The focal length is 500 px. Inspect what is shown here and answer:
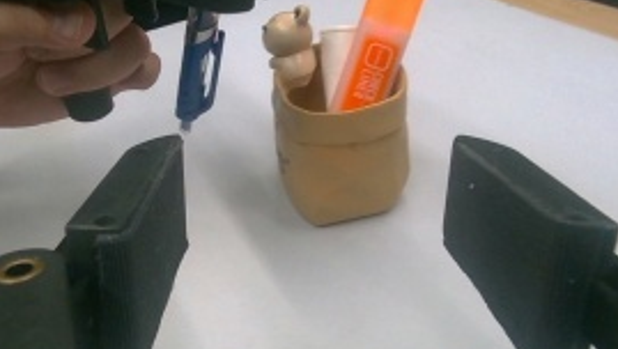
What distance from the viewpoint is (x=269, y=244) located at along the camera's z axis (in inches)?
10.84

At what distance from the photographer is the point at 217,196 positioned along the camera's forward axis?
1.003 ft

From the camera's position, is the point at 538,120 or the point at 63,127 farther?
the point at 63,127

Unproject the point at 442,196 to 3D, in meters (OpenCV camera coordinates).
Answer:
(0.076, 0.012, 0.296)

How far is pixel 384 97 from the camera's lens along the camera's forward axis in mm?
252

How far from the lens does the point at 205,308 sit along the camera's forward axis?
0.805 ft

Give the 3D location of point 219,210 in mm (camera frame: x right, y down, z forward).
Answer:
(-54, 21, 296)

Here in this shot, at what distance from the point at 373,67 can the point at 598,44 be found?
0.27m

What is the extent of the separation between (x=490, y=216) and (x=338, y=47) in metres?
0.20

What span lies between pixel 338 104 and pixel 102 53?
117 mm

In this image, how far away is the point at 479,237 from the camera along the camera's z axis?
0.08 meters

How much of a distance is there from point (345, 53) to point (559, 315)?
0.682ft

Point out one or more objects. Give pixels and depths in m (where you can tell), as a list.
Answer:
- orange highlighter (380,26): 0.244 m
- pen (201,72)
- tan pouch (341,159): 0.247 m

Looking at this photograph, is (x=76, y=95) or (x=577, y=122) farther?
(x=577, y=122)

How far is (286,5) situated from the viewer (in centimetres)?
52.4

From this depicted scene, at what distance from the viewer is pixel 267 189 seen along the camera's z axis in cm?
30.8

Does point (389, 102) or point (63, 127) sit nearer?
point (389, 102)

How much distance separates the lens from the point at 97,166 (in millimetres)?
333
